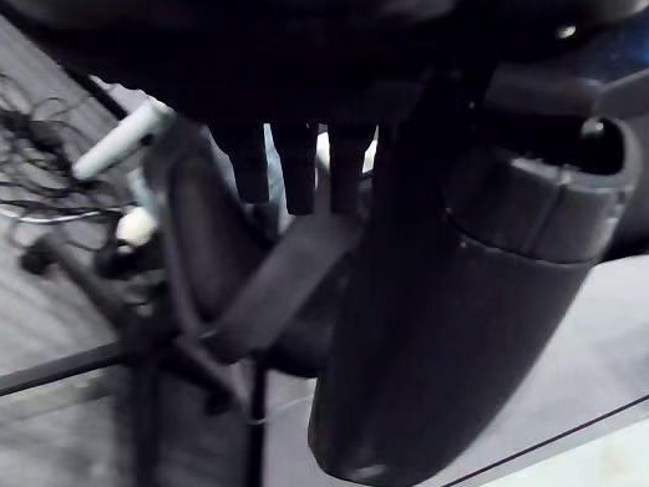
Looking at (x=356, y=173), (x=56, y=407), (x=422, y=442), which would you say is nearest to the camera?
(x=422, y=442)

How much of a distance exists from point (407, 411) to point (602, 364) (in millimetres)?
758

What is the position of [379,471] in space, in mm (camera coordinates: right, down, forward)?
(16, 65, 106)

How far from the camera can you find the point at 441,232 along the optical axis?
0.06 m

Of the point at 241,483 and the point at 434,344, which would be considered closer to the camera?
the point at 434,344

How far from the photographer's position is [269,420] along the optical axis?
1.01 meters

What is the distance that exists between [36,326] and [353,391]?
875 mm

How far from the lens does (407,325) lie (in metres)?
0.07

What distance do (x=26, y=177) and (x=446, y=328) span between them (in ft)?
3.60

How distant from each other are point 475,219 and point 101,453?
0.90 metres

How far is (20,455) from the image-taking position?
636 mm

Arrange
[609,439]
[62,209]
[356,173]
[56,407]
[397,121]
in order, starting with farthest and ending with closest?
[62,209]
[56,407]
[609,439]
[356,173]
[397,121]

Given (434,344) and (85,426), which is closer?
(434,344)

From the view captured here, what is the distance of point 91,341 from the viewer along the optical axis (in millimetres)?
837

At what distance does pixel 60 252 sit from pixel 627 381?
1.08m

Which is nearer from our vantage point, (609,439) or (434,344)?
(434,344)

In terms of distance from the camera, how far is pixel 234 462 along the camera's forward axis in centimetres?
98.6

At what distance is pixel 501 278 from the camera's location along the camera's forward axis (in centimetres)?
5.8

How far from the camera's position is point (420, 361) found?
76 millimetres

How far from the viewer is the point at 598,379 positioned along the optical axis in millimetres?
635

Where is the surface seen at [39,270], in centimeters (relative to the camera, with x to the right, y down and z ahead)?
(-58.3, 5.6, 82.4)

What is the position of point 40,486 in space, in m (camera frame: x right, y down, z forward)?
(-0.453, 0.389, 0.636)

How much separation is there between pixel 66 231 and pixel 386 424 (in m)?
1.01
